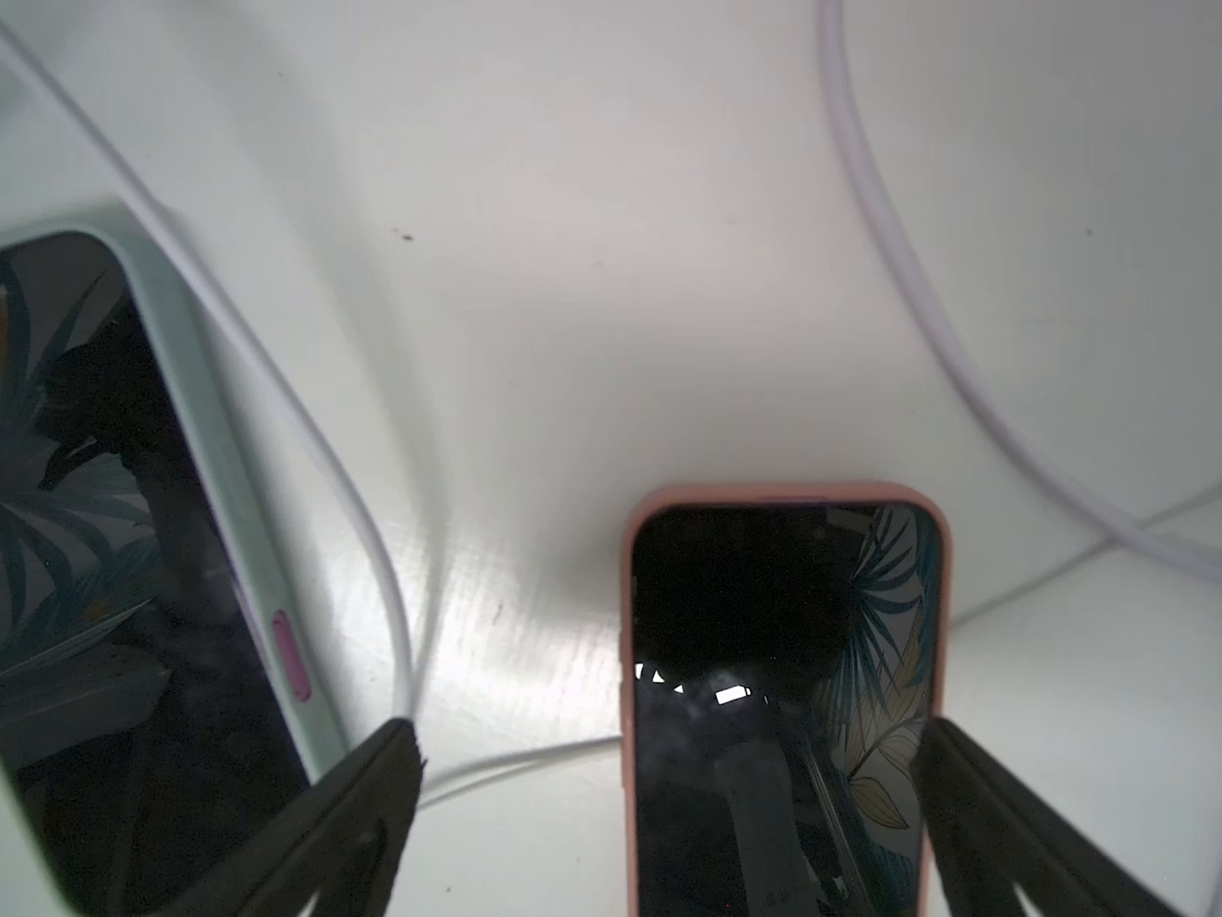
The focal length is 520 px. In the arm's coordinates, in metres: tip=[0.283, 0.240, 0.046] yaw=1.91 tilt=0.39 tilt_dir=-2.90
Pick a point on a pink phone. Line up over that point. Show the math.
Pink phone: pixel (787, 675)
Going straight down, the gripper lands at: (664, 672)
Gap right in the image ≈ 0.029 m
Gap up in the image ≈ -0.002 m
Image right, in the arm's axes = (cos(yaw), sin(yaw)) = (cos(1.91), sin(1.91)) = (-0.333, 0.943)
Image up, in the arm's axes = (-sin(yaw), cos(yaw)) = (-0.943, -0.333)
Move = gap right * image right + gap up * image up = 0.029 * (-0.333, 0.943) + (-0.002) * (-0.943, -0.333) = (-0.008, 0.028) m
Target = tip + move = (0.283, 0.240) + (-0.008, 0.028) = (0.275, 0.268) m
Distance to move = sqrt((-0.008)^2 + 0.028^2) = 0.029 m
Lined up to begin with (within 0.02 m)? 0.029 >= 0.02, so no
